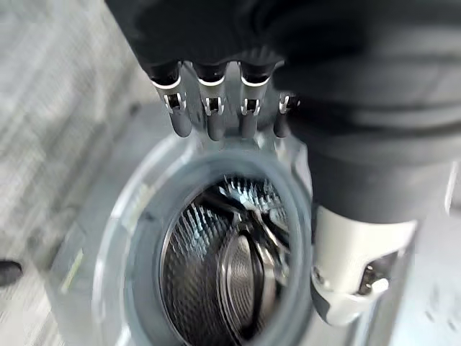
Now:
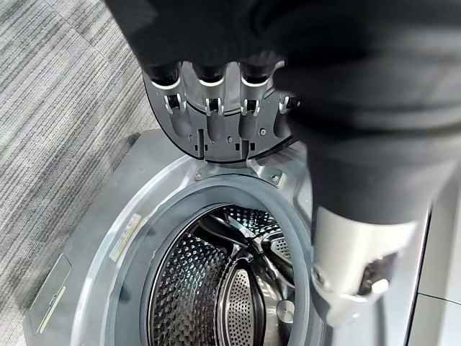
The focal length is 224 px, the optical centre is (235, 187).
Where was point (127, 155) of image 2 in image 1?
[129, 126]
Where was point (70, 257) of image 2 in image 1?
[84, 225]
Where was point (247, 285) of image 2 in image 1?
[247, 251]
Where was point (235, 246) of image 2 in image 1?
[235, 216]
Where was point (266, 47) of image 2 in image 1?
on the gripper
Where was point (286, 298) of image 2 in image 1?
[283, 264]
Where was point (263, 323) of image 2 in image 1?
[262, 285]
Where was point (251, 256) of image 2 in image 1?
[251, 227]
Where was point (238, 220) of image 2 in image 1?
[240, 192]
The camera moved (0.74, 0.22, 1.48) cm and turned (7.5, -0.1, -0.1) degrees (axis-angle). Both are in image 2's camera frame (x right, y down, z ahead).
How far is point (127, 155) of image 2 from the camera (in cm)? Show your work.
Match in image 1: (129, 126)
Lens distortion: small
Without the rotation = (129, 126) rotated by (-7.5, 0.1, 0.1) degrees = (132, 156)
Shift in x = 132 - 127 = 5 px, too small to triangulate
Estimated depth ~ 58.3 cm
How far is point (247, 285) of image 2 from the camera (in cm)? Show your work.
Match in image 1: (247, 251)
Lens distortion: small
Without the rotation = (247, 251) rotated by (-7.5, 0.1, 0.1) degrees = (248, 284)
Shift in x = 248 - 247 = 1 px, too small to triangulate
Estimated depth ~ 70.9 cm
